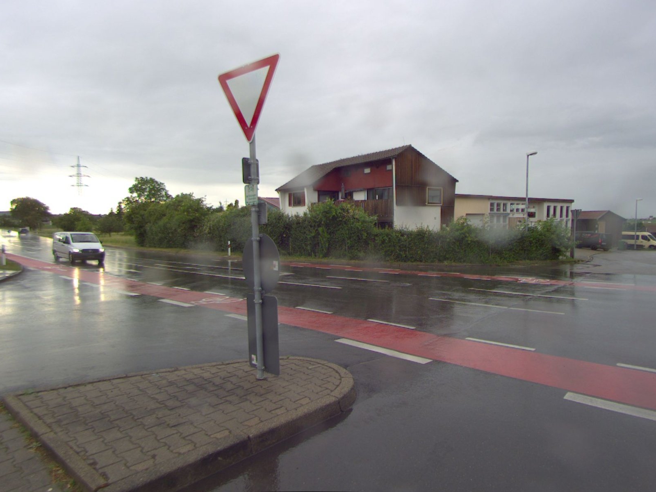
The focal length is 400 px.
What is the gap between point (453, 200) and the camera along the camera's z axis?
3724 centimetres

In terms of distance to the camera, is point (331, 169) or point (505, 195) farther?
point (505, 195)

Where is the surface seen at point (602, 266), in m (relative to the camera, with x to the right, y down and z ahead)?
(12.98, 0.94, 19.68)

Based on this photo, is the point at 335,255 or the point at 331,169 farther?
the point at 331,169

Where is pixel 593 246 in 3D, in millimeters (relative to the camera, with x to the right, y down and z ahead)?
(28759, 53, 45171)

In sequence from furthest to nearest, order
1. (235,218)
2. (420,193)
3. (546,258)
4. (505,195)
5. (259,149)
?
(505,195) → (420,193) → (235,218) → (546,258) → (259,149)

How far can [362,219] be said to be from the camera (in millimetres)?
24691

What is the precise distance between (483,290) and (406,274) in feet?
14.6

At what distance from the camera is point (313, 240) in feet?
88.8

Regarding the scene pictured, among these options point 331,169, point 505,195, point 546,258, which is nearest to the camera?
point 546,258

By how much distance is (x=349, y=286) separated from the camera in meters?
25.1

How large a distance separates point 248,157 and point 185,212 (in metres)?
33.8

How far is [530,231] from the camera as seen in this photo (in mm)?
24187

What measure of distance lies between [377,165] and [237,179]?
32.2 metres

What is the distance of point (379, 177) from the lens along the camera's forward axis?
114 feet

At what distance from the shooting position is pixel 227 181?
3.88m

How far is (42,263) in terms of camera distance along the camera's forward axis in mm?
21121

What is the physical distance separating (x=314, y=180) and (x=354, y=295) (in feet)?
51.6

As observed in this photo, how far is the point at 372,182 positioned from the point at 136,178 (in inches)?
2182

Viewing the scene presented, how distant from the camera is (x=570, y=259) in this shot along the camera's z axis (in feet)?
82.9

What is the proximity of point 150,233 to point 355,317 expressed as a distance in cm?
3892

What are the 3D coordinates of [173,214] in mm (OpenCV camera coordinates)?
(-15029, -2909, 38563)

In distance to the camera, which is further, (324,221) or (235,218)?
(235,218)
